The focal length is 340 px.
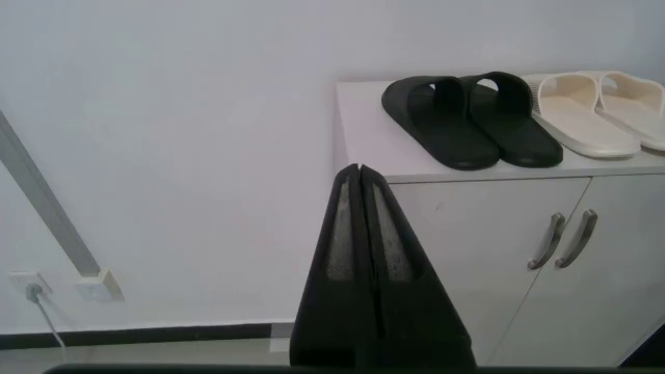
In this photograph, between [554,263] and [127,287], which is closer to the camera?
[554,263]

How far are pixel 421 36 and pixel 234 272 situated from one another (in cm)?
70.1

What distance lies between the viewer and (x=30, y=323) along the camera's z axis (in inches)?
37.15

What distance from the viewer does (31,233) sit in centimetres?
75.8

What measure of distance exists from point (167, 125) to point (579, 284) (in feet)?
2.48

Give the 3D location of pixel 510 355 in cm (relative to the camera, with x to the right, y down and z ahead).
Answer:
(35.5, 32.3, 64.3)

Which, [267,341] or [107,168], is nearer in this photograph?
[107,168]

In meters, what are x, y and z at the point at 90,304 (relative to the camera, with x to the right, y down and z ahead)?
(-0.658, 0.316, 0.914)

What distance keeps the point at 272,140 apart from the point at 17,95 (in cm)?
45.3

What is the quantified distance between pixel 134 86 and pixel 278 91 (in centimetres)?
25.5

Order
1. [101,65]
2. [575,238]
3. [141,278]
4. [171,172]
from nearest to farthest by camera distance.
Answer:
[575,238] → [101,65] → [171,172] → [141,278]

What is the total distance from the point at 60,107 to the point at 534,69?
885 millimetres

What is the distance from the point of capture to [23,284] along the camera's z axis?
33.42 inches

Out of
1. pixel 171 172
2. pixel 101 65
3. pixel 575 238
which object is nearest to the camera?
pixel 575 238

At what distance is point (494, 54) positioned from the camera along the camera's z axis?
60.9 centimetres

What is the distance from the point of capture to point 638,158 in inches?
15.61

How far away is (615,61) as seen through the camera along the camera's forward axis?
63.6 centimetres

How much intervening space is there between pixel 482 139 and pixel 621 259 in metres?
0.30

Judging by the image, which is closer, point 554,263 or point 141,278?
point 554,263

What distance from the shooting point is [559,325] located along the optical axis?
0.58m

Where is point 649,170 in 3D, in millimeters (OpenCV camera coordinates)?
(378, -23, 384)

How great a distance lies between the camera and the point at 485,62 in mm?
616

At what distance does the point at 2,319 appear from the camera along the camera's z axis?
3.046 feet
